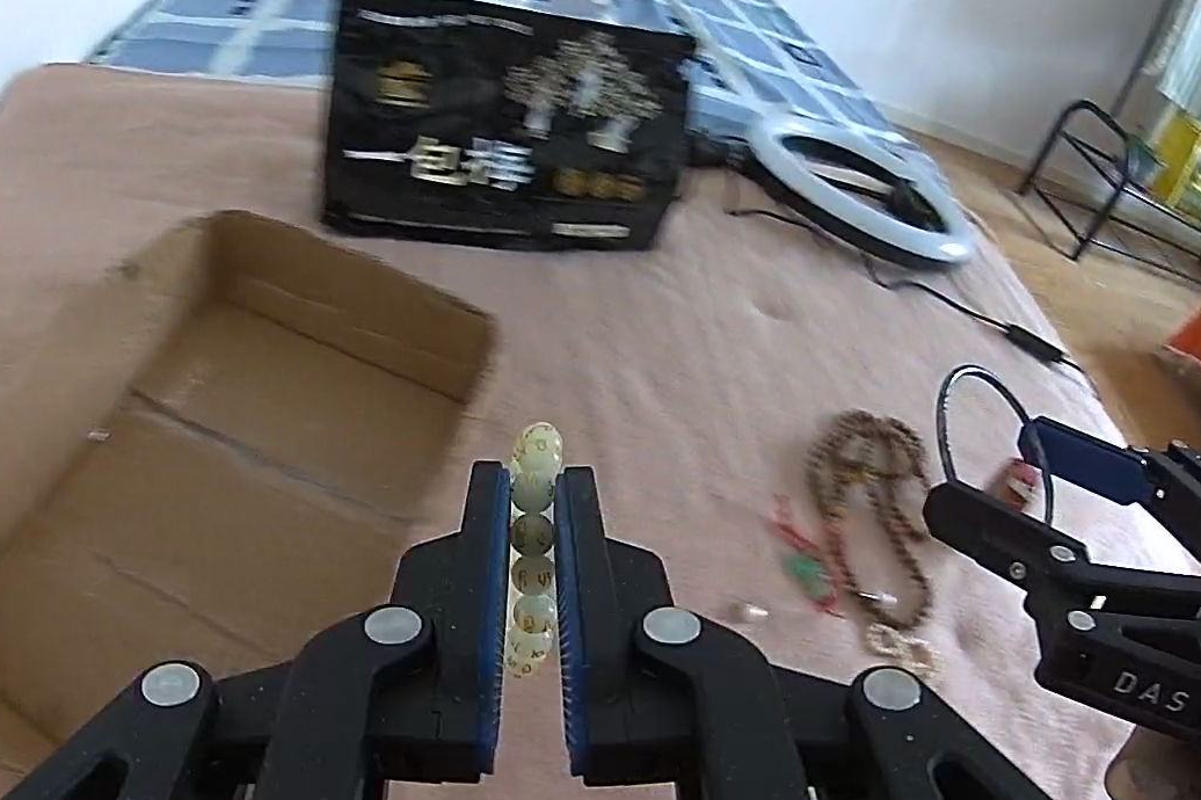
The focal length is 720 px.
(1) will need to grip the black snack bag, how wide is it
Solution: 15 centimetres.
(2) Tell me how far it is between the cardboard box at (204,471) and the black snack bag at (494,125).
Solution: 26 centimetres.
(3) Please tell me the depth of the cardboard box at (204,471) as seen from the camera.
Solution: 29 centimetres.
